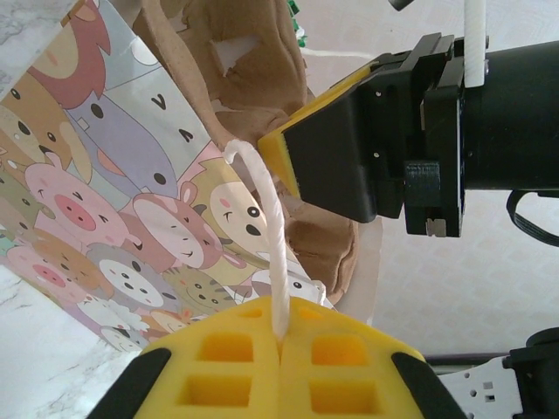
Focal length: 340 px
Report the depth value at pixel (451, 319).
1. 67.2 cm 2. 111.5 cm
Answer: 1
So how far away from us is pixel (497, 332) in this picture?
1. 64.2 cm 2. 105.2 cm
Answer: 1
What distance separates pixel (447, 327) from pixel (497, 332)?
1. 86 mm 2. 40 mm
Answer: 1
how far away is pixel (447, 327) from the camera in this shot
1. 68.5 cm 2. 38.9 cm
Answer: 1
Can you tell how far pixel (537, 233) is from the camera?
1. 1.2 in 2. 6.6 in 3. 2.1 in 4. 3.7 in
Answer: 2
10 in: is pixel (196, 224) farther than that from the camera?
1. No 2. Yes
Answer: 1
